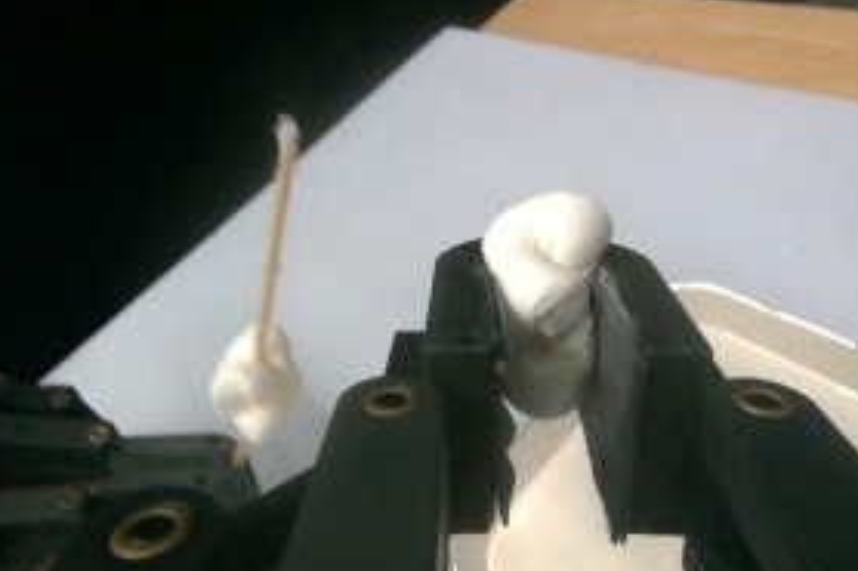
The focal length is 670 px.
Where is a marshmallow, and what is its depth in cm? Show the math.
Location: (547, 239)
Endpoints: (521, 412), (554, 192)
Span in pixels = √((554 − 521)² + (412 − 192)²) = 222 px
Actual span ≈ 3.5 cm
Depth = focal length × actual span ÷ span in pixels = 670 × 3.5 ÷ 222 = 10.6 cm
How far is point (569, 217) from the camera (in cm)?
10.3
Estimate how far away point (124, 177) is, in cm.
83.0
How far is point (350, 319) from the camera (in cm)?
36.9
